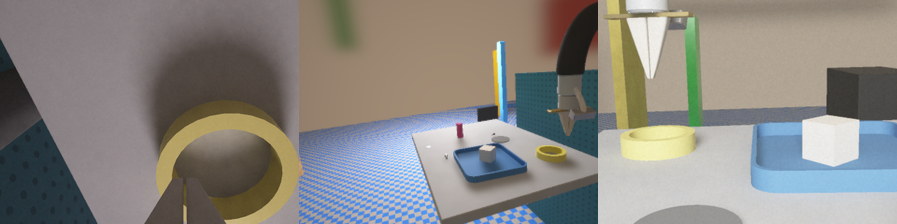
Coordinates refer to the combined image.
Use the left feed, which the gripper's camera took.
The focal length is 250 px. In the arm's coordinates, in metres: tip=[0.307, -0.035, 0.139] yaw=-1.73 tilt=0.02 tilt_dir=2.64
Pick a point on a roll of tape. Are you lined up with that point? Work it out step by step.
Roll of tape: at (241, 119)
Spot straight below the gripper: (185, 99)
Offset right in the picture: about 0.036 m
Offset up in the picture: about -0.005 m
Picture right, in the arm's axes = (cos(yaw), sin(yaw)) = (cos(-1.73), sin(-1.73)) = (-0.159, -0.987)
Picture up, in the arm's axes = (-sin(yaw), cos(yaw)) = (0.987, -0.159)
Move = offset right * picture right + offset up * picture up = 0.036 * (-0.159, -0.987) + (-0.005) * (0.987, -0.159) = (-0.011, -0.035) m
Target = tip + move = (0.307, -0.035) + (-0.011, -0.035) = (0.296, -0.070) m
Length of the move = sqrt((-0.011)^2 + (-0.035)^2) = 0.037 m
Lined up (within 0.02 m)? 0.037 >= 0.02, so no
